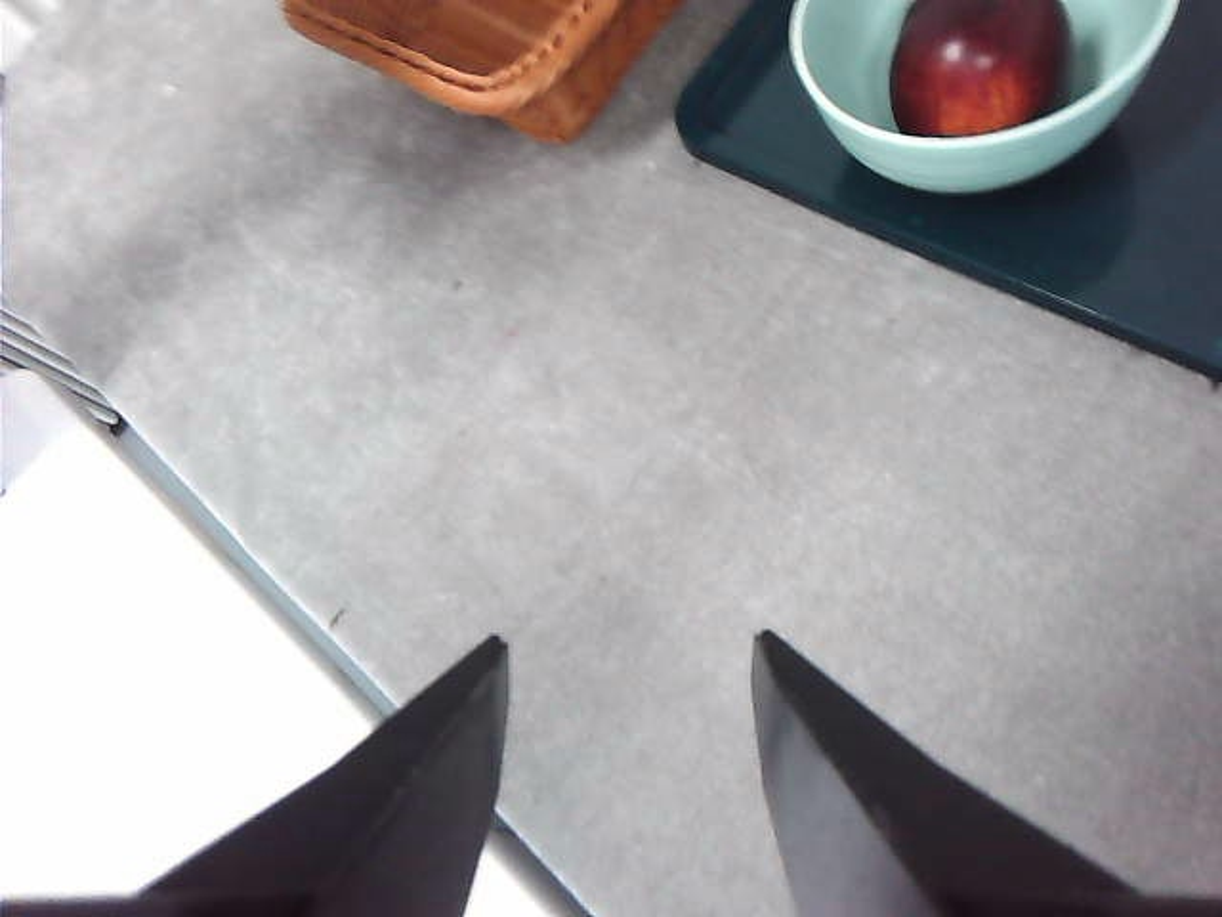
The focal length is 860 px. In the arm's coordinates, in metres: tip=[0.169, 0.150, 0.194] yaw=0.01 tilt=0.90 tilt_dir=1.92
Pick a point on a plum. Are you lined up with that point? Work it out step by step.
Plum: at (976, 63)
Spot straight below the gripper: (839, 786)
Error right in the image: about 0.075 m
Error up in the image: about 0.212 m
Image right, in the arm's axes = (cos(yaw), sin(yaw)) = (cos(0.01), sin(0.01)) = (1.000, 0.010)
Image up, in the arm's axes = (-sin(yaw), cos(yaw)) = (-0.010, 1.000)
Move = error right * image right + error up * image up = 0.075 * (1.000, 0.010) + 0.212 * (-0.010, 1.000) = (0.073, 0.213) m
Target = tip + move = (0.169, 0.150) + (0.073, 0.213) = (0.242, 0.363) m
Length of the move = sqrt(0.073^2 + 0.213^2) = 0.225 m
Lined up (within 0.02 m)? 0.225 >= 0.02, so no
